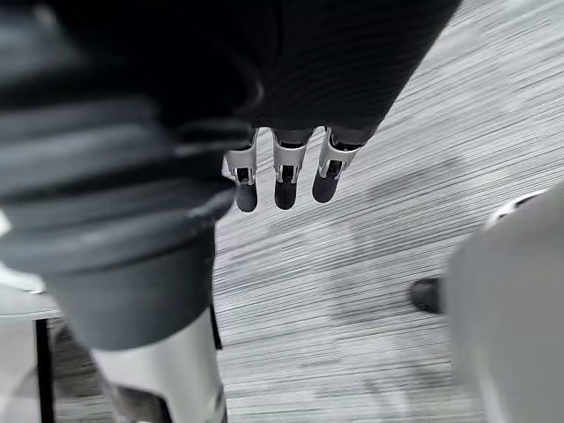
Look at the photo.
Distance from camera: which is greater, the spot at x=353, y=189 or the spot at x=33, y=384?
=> the spot at x=33, y=384
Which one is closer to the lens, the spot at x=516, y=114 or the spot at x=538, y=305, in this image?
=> the spot at x=538, y=305
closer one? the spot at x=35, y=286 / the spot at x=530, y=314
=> the spot at x=530, y=314
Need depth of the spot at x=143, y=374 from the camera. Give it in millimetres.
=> around 60 millimeters
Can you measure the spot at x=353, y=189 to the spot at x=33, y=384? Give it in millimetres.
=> around 1139 millimeters
